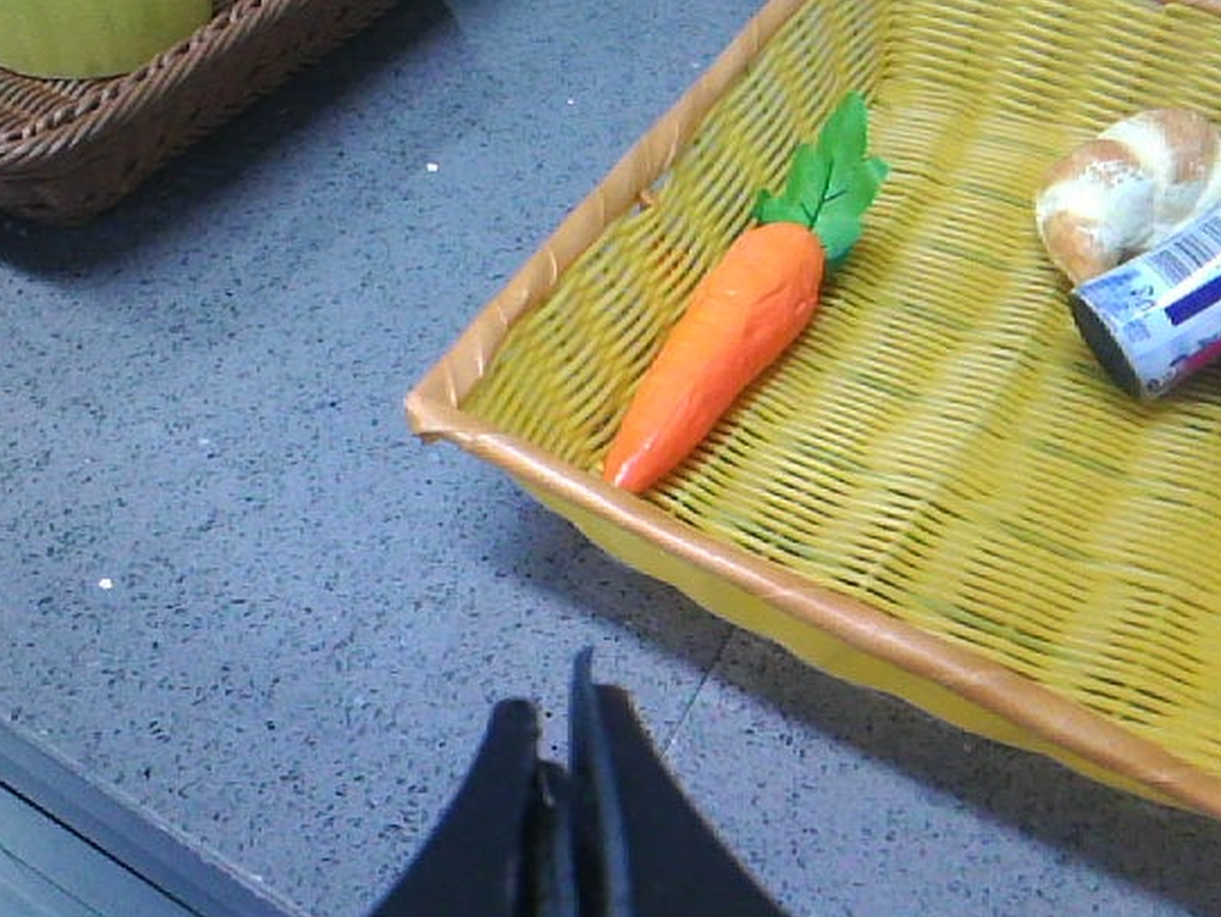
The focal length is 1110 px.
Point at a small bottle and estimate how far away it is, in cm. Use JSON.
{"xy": [1163, 314], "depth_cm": 37.6}
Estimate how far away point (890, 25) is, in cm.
51.5
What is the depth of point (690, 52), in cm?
56.8
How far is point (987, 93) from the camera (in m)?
0.519
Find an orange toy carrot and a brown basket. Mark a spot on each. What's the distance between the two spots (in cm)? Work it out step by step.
Orange toy carrot: pixel (753, 303), depth ≈ 38.2 cm
Brown basket: pixel (46, 149), depth ≈ 38.7 cm
Offset across the image ≈ 25.0 cm
Depth offset = 38.7 - 38.2 = 0.5 cm
Distance = √(offset across the image² + depth offset²) = √(25.0² + 0.5²) = 25.0 cm
